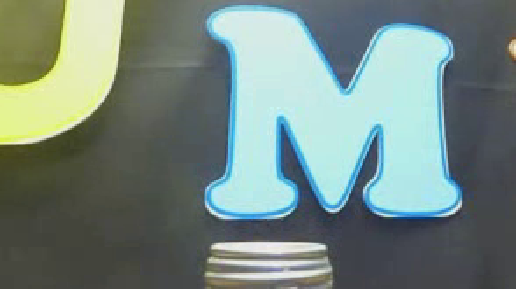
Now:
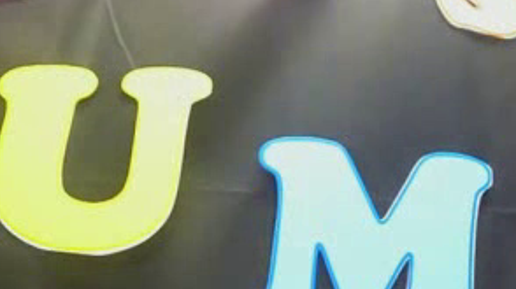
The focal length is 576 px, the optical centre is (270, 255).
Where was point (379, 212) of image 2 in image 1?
[343, 82]
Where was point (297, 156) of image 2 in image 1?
[249, 25]
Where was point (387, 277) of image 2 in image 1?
[357, 151]
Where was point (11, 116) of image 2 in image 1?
out of view
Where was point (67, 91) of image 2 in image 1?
out of view
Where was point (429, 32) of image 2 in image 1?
out of view
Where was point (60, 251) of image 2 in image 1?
out of view
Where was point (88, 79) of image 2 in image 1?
out of view
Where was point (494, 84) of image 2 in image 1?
out of view
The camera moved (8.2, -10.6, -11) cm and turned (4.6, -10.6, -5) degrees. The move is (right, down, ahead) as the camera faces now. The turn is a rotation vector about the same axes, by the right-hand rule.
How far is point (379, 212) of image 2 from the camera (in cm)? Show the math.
In image 1: (343, 82)
Lens distortion: too large to triangulate
Depth ≈ 78.6 cm
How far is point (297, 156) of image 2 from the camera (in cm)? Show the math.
In image 1: (249, 25)
Lens distortion: too large to triangulate
Depth ≈ 78.0 cm
